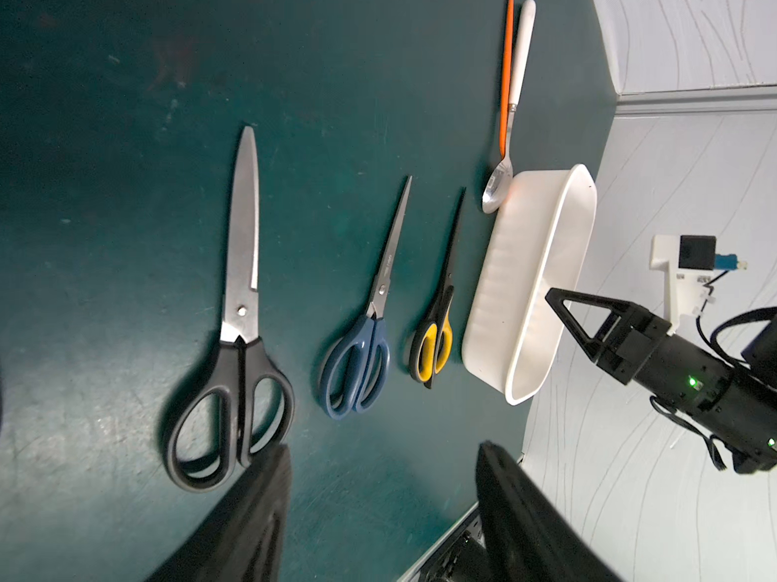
Q: Drawing a vertical line through the orange stick located at (507,48), how many of the blue scissors located at (355,393) and the orange stick located at (507,48) lie strictly to its left in the picture: none or one?
A: one
Q: With the least rotation, the arm should get the orange stick located at (507,48) off the edge of the image. Should the camera yaw left or right?
A: left
